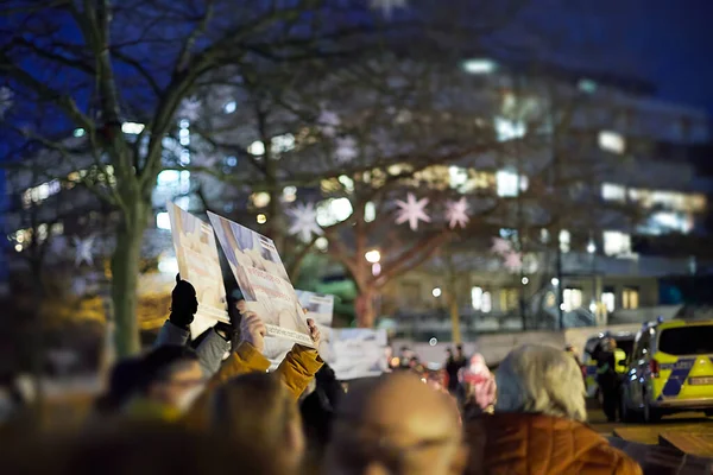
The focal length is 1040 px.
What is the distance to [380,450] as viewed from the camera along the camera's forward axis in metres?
2.44

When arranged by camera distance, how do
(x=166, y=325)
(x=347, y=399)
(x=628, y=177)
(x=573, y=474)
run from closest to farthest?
(x=347, y=399), (x=573, y=474), (x=166, y=325), (x=628, y=177)

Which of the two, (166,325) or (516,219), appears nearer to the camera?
(166,325)

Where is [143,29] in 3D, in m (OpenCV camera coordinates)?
(-3.97, -3.88, 19.44)

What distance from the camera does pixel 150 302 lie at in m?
43.1

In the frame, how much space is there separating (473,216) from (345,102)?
25.2ft

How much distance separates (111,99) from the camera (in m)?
18.0

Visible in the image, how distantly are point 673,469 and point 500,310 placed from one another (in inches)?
2510

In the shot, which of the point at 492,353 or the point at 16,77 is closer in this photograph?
the point at 16,77

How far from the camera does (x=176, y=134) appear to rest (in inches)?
795

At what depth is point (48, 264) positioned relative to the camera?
2.29 metres

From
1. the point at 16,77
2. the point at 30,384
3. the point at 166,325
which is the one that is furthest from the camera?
the point at 16,77

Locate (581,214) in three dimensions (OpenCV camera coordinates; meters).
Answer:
(8.71, -0.90, 40.38)

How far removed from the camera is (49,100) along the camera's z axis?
17.3 m

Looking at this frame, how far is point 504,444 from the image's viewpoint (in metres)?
4.02

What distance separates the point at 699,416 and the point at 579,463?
17408mm

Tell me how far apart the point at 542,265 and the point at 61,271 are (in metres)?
56.2

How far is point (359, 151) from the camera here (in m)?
29.8

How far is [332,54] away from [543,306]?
35.9m

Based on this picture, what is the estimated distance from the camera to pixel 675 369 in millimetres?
17750

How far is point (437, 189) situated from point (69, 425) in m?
32.6

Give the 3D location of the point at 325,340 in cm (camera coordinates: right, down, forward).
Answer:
(-33, 107, 1090)

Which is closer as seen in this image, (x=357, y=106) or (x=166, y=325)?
(x=166, y=325)
